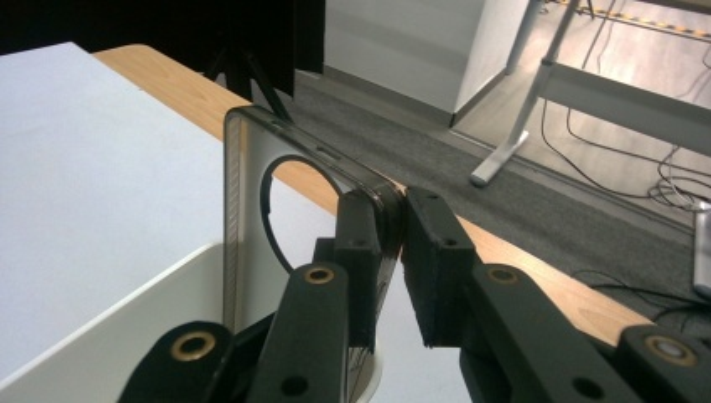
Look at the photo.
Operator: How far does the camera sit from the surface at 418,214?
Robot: 8.9 centimeters
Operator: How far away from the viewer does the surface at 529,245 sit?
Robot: 119.0 centimeters
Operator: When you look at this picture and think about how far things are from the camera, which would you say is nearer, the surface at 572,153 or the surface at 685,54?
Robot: the surface at 572,153
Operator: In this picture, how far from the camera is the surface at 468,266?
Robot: 7.5 centimeters
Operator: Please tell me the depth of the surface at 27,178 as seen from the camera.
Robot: 32.4 centimeters
